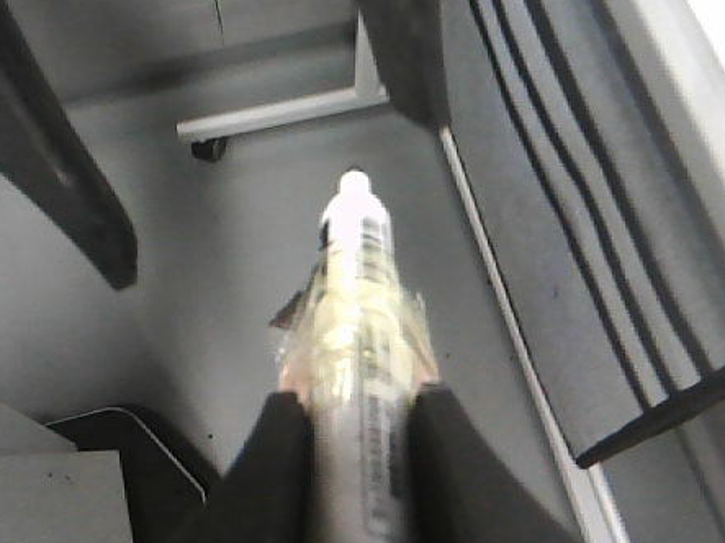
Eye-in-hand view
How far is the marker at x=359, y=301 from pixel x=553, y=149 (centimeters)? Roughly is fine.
That's roughly 42 cm.
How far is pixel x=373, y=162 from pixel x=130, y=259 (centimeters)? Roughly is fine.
That's roughly 112 cm.
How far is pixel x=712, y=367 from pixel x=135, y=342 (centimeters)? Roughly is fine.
That's roughly 88 cm.
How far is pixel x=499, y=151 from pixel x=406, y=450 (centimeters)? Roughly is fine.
That's roughly 54 cm.
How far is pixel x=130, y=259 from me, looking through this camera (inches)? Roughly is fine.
Roughly 6 in from the viewpoint.
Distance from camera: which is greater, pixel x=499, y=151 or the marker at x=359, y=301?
I'd go with pixel x=499, y=151.
